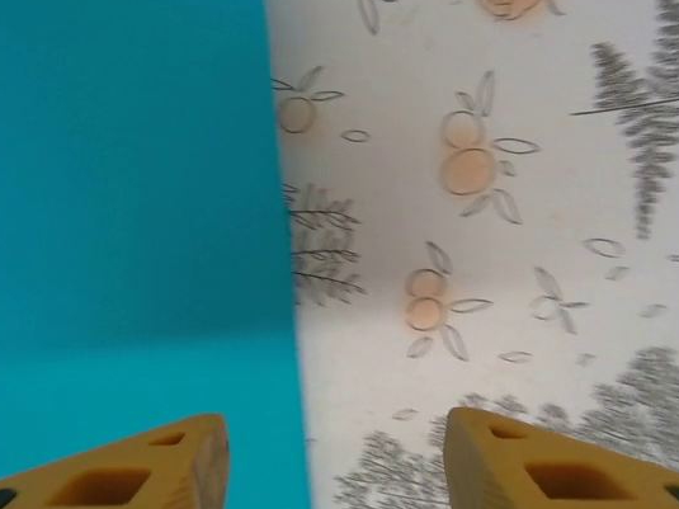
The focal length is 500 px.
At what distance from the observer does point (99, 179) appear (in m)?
0.114

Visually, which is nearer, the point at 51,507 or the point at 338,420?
the point at 51,507

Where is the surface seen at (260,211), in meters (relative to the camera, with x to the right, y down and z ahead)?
(-0.019, -0.010, 0.119)

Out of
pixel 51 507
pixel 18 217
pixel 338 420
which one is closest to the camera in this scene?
pixel 51 507

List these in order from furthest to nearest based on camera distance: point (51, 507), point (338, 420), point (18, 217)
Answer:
1. point (338, 420)
2. point (18, 217)
3. point (51, 507)

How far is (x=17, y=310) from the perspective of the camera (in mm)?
120

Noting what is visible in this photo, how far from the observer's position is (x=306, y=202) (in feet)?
0.392

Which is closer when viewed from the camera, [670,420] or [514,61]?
[514,61]

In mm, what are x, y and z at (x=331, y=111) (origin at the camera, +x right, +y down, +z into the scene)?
(-2, -33, 115)

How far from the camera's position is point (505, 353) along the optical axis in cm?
13.3

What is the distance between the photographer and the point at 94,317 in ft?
0.399

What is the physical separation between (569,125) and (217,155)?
0.084 metres

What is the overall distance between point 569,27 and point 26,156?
128 mm

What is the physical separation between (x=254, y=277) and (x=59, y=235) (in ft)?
0.154

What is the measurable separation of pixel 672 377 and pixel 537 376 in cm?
3.9

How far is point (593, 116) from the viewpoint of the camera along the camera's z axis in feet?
0.395

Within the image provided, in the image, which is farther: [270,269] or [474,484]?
[270,269]

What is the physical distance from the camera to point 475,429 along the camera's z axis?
8.1 centimetres

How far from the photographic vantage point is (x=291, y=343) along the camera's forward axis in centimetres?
12.7

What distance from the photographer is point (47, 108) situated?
0.109m

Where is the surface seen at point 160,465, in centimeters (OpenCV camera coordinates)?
(-2.6, 3.0, 7.1)

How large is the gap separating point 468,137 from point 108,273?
0.092m

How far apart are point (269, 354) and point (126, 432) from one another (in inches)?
1.73
